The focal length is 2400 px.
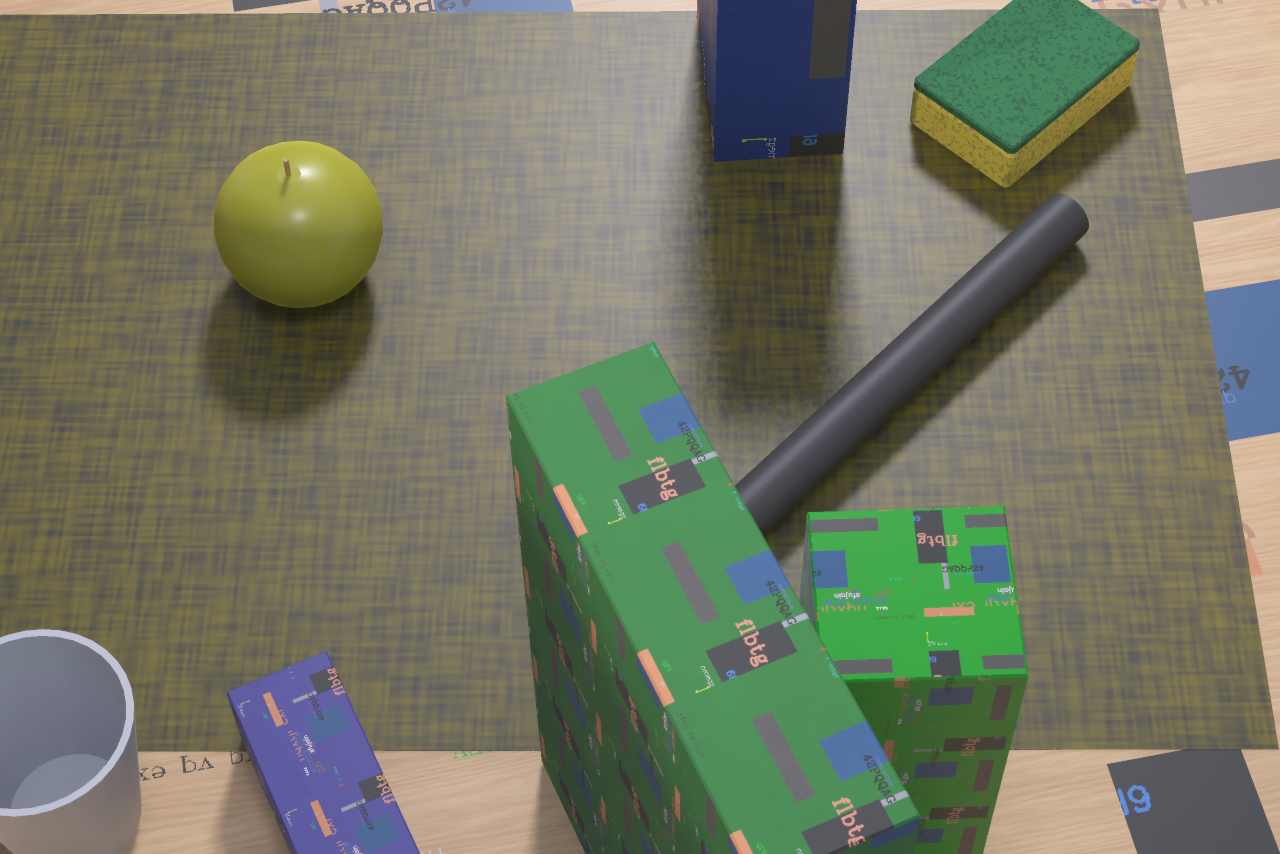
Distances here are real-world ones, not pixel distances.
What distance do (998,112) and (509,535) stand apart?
323mm

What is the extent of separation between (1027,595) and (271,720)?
332 millimetres

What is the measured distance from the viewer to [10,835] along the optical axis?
0.935 meters

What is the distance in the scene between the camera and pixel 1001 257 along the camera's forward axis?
1129 mm

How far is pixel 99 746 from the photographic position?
1.004 metres

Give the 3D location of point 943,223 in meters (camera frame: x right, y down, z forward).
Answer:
(0.148, -0.099, 1.173)

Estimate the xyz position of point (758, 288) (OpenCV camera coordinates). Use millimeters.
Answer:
(57, -66, 1152)

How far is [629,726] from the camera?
79.1 cm

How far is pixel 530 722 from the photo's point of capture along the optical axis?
1022 millimetres

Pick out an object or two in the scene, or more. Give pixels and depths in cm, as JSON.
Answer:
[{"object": "sponge", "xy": [1023, 84], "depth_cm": 118.1}]

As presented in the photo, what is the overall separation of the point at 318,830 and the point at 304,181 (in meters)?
0.311

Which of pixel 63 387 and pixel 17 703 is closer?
pixel 17 703

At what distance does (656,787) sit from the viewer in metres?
0.784

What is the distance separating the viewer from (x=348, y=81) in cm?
123.0

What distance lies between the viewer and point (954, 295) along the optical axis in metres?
1.117

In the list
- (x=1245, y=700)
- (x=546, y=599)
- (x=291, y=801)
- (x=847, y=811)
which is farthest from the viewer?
(x=1245, y=700)

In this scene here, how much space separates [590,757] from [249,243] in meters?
0.335

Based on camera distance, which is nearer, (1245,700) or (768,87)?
(1245,700)
